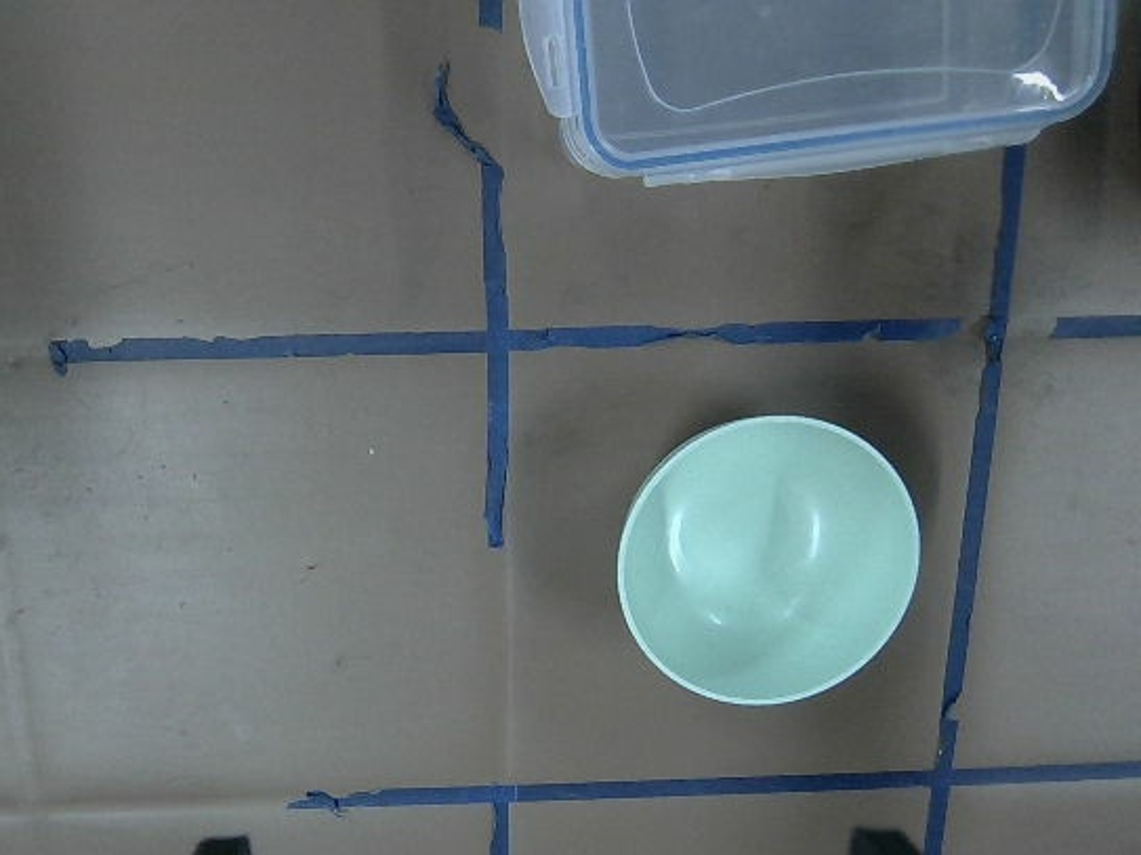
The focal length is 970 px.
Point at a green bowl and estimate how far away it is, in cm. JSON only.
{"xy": [770, 551], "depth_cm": 48.3}
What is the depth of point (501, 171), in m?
0.437
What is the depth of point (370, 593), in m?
0.486
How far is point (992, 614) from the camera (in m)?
0.499
